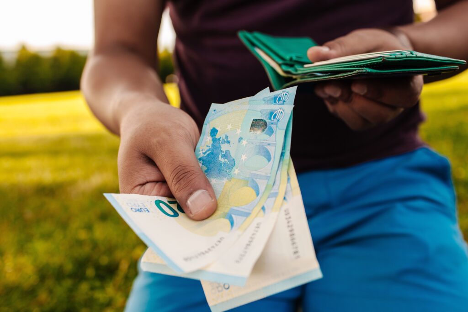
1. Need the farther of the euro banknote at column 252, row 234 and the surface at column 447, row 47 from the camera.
The surface at column 447, row 47
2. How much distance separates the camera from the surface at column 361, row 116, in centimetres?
Approx. 47.6 centimetres
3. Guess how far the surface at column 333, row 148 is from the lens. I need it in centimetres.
Approx. 54.6 centimetres
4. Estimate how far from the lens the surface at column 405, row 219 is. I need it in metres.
Approx. 0.493 metres
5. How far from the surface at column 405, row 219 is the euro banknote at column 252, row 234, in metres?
Approx. 0.179 metres
